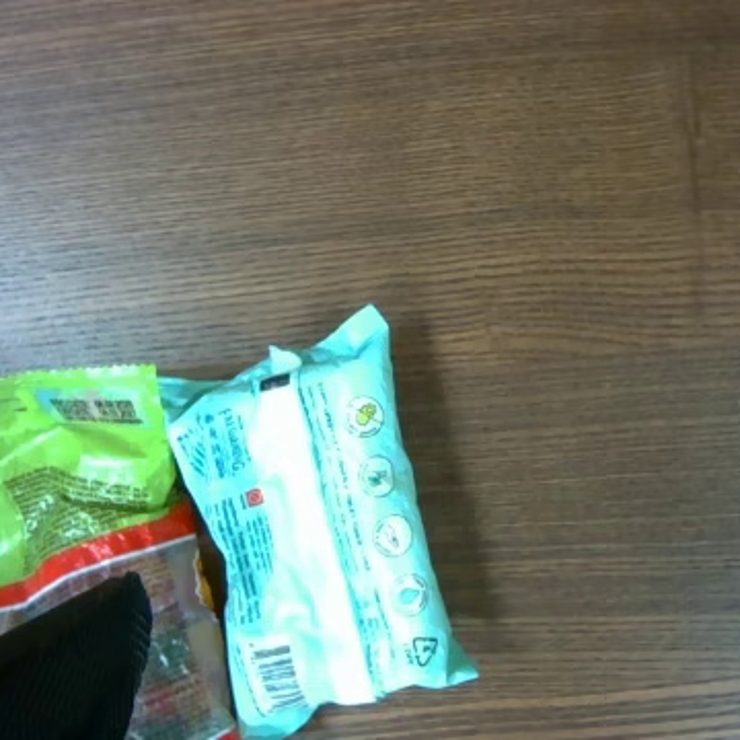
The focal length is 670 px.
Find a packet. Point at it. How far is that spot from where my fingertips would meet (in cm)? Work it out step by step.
Where the fingertips would meet: pixel (467, 612), depth ≈ 9.5 cm
Packet: pixel (284, 438), depth ≈ 20.7 cm
Ahead = object depth - fingertip depth = 20.7 - 9.5 = 11.2 cm
Right of the fingertips ≈ -5.7 cm
Down from the fingertips ≈ -1.3 cm
Distance = √(ahead² + right² + down²) = √(11.2² + (-5.7)² + (-1.3)²) = 12.6 cm
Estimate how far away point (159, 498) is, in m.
0.220
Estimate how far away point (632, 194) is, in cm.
23.4
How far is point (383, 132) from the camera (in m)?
0.237
